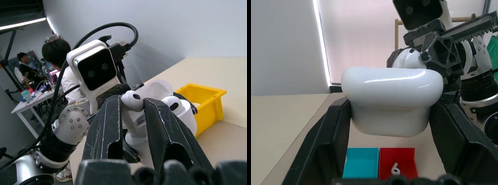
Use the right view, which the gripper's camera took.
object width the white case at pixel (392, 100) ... 5 cm
